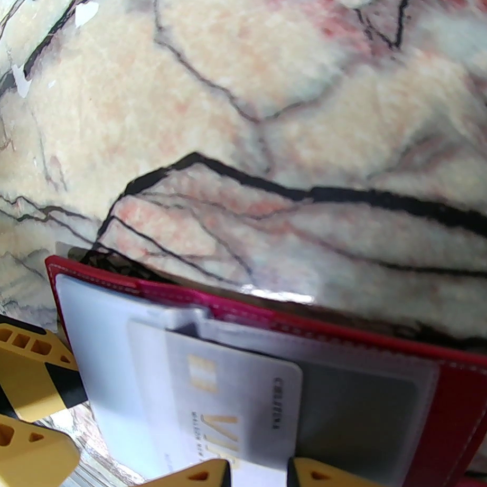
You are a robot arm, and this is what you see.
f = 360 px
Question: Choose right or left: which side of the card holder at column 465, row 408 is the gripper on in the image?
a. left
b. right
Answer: a.

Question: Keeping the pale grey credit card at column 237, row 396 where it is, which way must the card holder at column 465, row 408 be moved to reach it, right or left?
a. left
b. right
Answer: a.

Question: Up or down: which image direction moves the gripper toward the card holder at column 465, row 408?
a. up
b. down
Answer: a.

